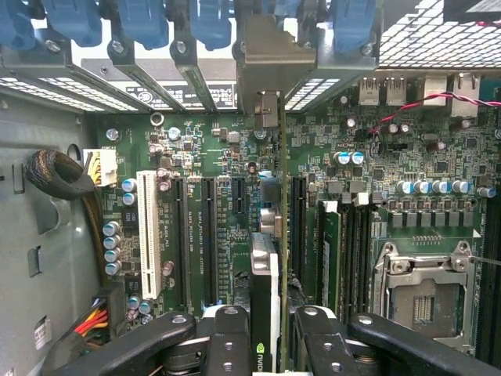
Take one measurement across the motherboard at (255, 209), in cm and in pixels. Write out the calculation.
Actual span ≈ 27.4 cm
Edges: (102, 199), (483, 225)
Apparent span = √((483 − 102)² + (225 − 199)²) = 382 px
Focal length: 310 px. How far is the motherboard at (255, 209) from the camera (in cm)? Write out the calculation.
Depth = focal length × actual span ÷ apparent span = 310 × 27.4 ÷ 382 = 22.2 cm
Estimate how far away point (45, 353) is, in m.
0.161
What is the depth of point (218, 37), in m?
0.092
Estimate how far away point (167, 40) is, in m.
0.095
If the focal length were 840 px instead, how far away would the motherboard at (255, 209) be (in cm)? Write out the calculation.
Depth = focal length × actual span ÷ apparent span = 840 × 27.4 ÷ 382 = 60.3 cm
